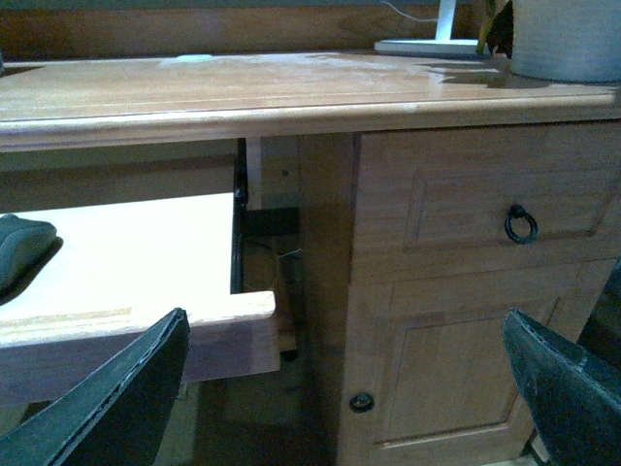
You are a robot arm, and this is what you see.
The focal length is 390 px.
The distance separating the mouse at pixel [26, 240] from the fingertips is 26.6 cm.
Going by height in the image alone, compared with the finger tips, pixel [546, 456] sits lower.
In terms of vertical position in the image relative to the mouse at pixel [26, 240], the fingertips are further down.
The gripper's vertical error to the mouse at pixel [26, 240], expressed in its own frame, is 6.6 cm down.
